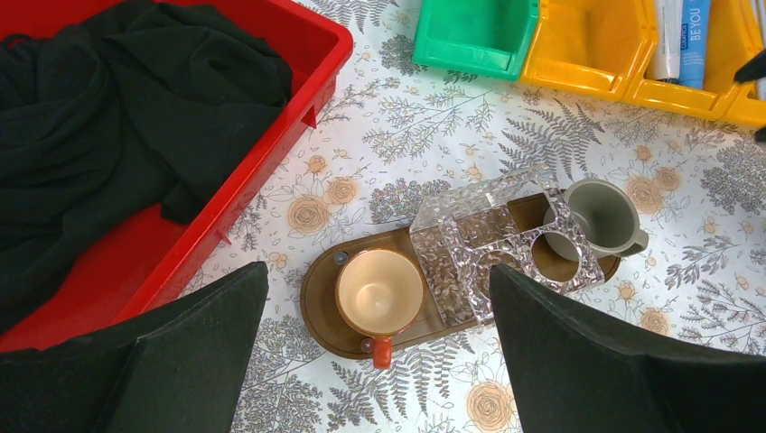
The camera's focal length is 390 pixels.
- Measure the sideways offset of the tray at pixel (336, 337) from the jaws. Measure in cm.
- Left by 3.7 centimetres.
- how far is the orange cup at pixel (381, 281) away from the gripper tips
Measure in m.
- 0.136 metres.
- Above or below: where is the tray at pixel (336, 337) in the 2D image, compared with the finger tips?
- Below.
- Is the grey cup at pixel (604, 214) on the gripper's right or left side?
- Right.
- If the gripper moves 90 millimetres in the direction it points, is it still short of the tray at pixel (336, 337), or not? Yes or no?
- No.
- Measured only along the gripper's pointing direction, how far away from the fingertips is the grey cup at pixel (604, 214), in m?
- 0.147 metres.
